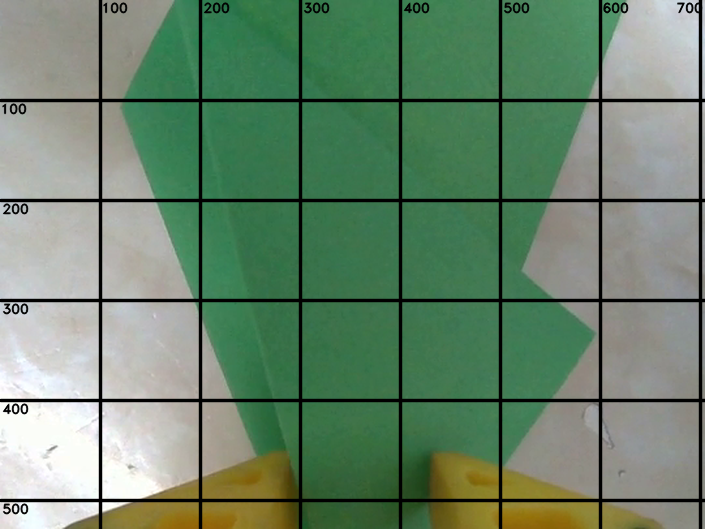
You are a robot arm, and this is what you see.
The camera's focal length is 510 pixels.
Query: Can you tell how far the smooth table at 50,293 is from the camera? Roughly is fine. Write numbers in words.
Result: Eleven centimetres.
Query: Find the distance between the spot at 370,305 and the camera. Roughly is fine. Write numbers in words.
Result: Nine centimetres.
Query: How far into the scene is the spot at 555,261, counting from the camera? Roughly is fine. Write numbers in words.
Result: Twelve centimetres.
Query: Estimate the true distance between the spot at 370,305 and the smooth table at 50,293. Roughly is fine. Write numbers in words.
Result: Seven centimetres.
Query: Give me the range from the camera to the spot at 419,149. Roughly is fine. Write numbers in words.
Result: Twelve centimetres.
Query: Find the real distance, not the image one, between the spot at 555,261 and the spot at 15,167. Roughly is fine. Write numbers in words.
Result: Twelve centimetres.
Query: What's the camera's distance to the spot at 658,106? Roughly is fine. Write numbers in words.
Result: Thirteen centimetres.
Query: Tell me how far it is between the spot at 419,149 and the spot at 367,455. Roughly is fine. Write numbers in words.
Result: Seven centimetres.
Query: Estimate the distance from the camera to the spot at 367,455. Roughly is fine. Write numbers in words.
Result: Nine centimetres.
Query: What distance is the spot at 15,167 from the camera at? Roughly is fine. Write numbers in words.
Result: Eleven centimetres.
